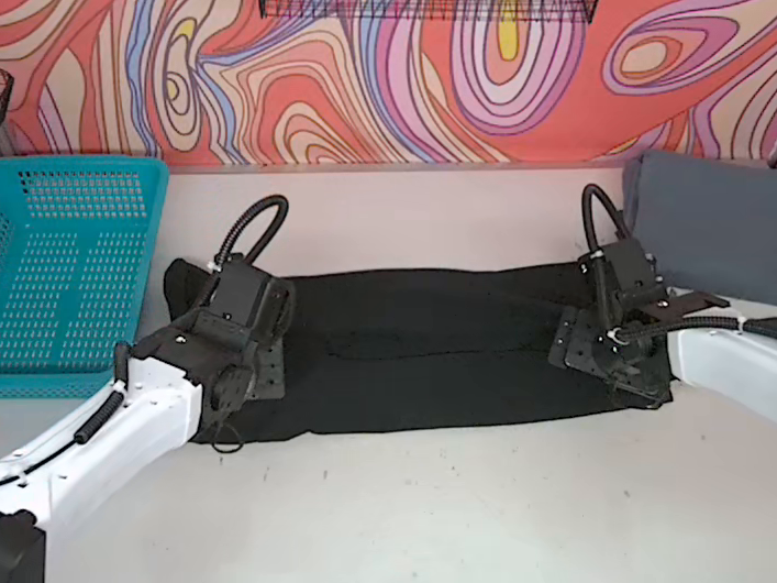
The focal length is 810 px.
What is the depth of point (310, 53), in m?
1.132
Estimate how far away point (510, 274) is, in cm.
110.5
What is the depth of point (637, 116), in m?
1.227
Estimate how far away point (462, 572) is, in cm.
86.0
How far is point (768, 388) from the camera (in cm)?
58.6
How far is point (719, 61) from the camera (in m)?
1.155
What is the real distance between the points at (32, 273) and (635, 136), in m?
0.921
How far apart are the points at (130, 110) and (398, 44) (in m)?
0.412
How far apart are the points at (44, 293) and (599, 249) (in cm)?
73.2
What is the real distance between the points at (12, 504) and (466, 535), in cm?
55.4
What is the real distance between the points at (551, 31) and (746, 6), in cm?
25.6
